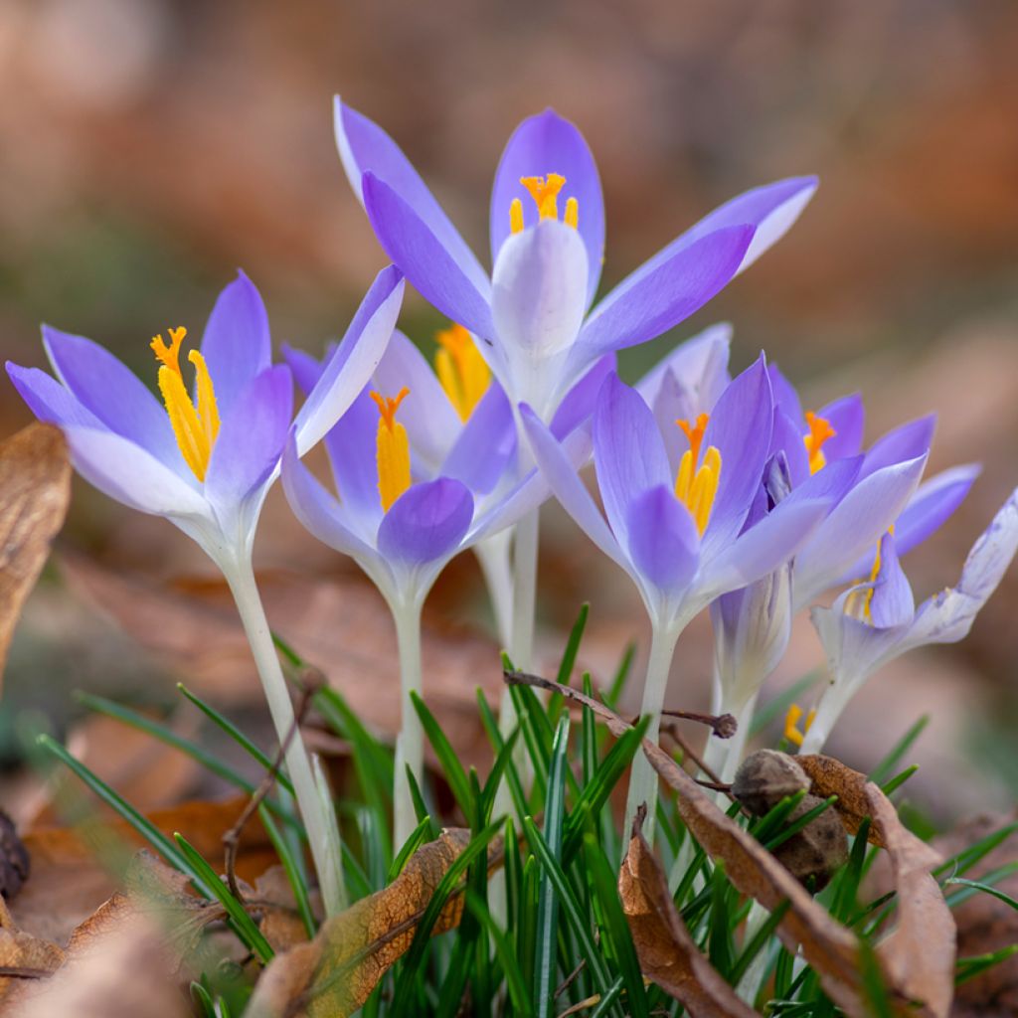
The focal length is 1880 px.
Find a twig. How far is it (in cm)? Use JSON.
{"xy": [267, 780], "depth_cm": 18.8}
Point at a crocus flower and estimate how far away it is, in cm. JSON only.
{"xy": [216, 460], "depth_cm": 19.2}
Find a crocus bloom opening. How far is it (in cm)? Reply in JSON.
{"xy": [551, 254], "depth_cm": 18.7}
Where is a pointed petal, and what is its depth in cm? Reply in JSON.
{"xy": [739, 452], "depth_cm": 19.3}
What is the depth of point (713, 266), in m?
0.190
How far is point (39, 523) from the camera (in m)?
0.191
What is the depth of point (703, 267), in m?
0.191
